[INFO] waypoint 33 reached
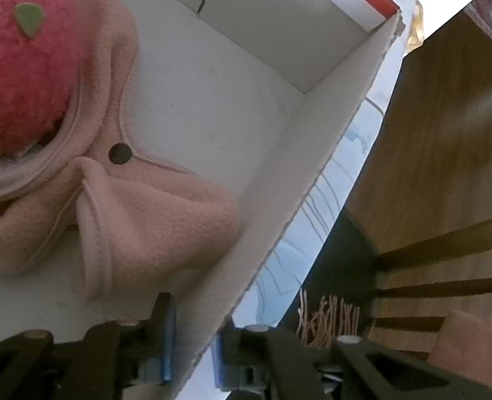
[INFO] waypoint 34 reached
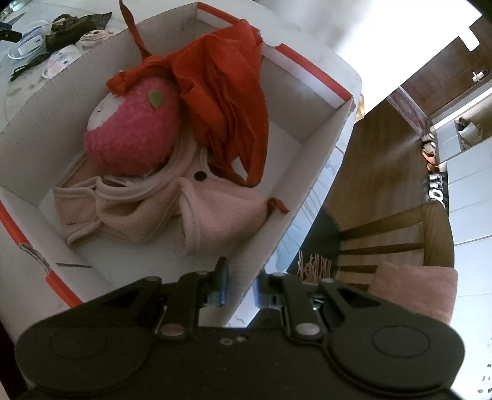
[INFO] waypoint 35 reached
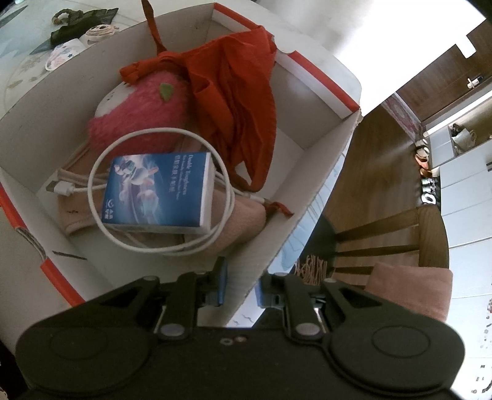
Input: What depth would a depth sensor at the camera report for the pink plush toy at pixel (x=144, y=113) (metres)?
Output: 0.147 m
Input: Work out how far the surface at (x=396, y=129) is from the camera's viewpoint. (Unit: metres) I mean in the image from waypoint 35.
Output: 1.785 m
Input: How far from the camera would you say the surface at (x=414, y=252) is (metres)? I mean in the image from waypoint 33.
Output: 0.627 m
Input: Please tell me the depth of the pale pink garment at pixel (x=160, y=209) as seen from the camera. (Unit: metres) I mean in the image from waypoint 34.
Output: 0.193 m
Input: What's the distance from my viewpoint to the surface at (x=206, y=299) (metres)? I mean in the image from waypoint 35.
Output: 0.091 m
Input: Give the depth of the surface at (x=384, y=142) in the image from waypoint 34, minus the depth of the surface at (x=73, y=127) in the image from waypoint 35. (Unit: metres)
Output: 1.355 m
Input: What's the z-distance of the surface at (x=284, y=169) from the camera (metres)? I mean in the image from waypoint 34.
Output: 0.254 m
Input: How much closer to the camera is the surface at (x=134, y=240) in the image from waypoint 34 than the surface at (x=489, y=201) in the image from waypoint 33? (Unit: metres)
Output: 1.321 m
